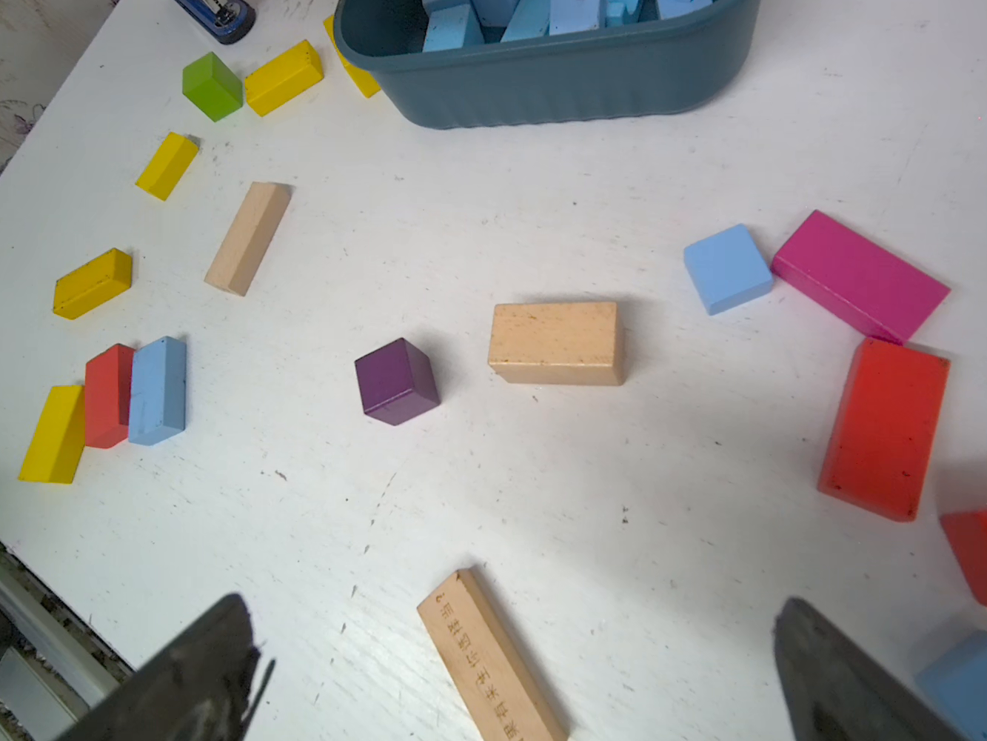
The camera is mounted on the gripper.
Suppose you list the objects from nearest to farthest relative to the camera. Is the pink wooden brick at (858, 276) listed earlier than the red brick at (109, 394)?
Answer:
Yes.
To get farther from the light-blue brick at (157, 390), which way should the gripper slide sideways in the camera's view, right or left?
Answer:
Right.
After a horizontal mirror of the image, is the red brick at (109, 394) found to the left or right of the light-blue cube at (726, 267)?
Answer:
Right.
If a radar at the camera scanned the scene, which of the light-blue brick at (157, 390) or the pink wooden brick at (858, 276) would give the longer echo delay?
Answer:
The light-blue brick.
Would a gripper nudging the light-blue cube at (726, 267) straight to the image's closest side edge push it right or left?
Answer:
Right.
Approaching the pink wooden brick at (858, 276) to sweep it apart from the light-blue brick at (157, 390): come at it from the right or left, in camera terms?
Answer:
Left.
